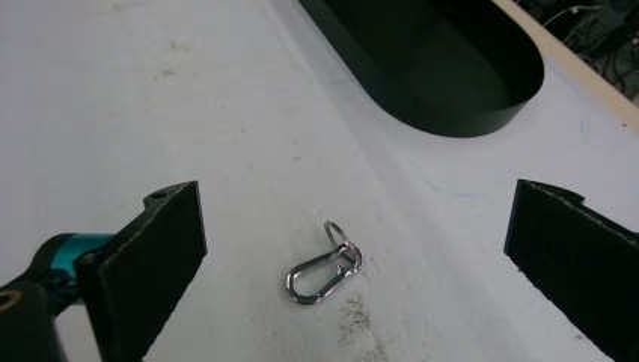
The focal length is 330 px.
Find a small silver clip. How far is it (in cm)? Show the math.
Location: (347, 252)
Edges: (291, 297), (348, 239)
Apparent size = √((348 - 291)² + (297 - 239)²) = 81 px
True size ≈ 4.7 cm
Distance = focal length × true size / apparent size = 330 × 4.7 / 81 = 19.1 cm
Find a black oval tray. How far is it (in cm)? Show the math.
Location: (442, 59)
Edges: (350, 68), (543, 68)
Apparent size = 543 - 350 = 193 px
True size ≈ 15.8 cm
Distance = focal length × true size / apparent size = 330 × 15.8 / 193 = 27.0 cm
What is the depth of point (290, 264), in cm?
19.1
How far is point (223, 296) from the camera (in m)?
0.18
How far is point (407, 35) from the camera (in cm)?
31.3
